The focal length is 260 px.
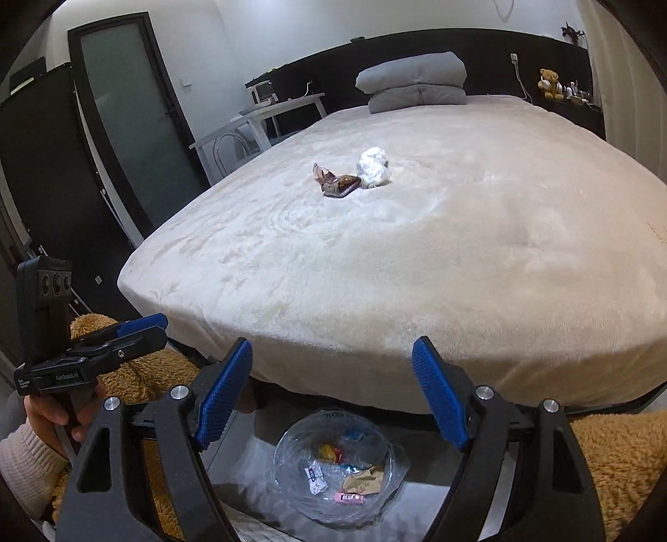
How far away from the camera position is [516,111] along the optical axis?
0.714 meters

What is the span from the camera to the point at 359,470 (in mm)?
447

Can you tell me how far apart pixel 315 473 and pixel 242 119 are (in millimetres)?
1511

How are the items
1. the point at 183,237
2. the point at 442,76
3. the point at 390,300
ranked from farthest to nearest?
the point at 442,76 → the point at 183,237 → the point at 390,300

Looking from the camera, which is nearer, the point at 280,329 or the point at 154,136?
the point at 280,329

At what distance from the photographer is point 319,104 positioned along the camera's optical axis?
5.867ft

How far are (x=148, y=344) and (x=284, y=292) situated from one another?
0.167 meters

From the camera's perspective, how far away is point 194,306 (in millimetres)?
343

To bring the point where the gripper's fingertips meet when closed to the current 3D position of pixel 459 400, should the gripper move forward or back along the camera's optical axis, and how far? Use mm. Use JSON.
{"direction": "back", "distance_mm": 60}

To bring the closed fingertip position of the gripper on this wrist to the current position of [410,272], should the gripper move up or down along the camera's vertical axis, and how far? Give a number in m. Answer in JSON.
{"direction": "up", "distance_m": 0.041}

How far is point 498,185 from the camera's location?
29.5cm

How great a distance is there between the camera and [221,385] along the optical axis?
3.17 inches

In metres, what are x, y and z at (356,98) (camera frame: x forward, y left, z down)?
(1.686, -0.210, -1.425)

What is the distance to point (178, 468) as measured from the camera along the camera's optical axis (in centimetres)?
4.2

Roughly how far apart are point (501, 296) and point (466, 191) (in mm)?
177

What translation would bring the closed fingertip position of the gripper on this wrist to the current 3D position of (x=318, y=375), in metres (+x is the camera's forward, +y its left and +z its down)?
(0.168, 0.015, 0.083)

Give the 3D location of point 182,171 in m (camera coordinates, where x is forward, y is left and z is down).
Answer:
(1.440, 1.010, -0.722)

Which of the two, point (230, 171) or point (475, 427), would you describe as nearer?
point (475, 427)

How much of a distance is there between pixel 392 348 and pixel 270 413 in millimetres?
594

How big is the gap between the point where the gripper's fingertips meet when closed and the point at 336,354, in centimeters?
12.8

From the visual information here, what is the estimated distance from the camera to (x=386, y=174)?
40.2 centimetres

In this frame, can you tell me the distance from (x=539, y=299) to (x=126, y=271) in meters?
0.803

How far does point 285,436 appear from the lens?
455 millimetres

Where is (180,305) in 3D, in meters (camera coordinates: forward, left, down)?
(0.357, 0.237, 0.046)

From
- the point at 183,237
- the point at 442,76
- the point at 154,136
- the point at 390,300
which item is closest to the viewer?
the point at 390,300

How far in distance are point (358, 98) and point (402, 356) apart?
2098 millimetres

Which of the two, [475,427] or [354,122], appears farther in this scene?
[354,122]
